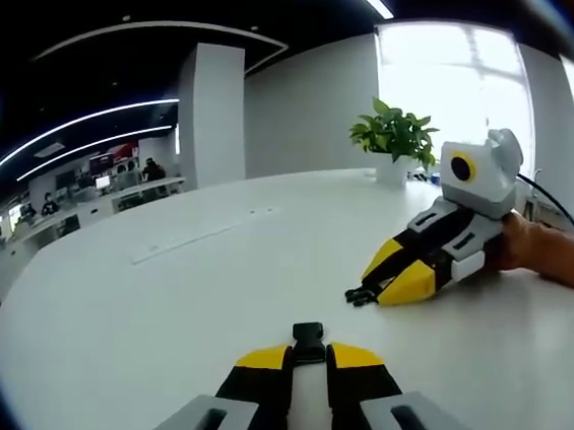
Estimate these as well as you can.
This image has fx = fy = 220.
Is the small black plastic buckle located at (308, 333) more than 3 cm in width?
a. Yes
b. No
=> b. No
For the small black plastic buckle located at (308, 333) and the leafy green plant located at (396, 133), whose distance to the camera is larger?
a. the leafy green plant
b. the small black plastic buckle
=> a. the leafy green plant
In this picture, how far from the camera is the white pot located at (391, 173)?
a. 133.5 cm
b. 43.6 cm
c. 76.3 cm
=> c. 76.3 cm
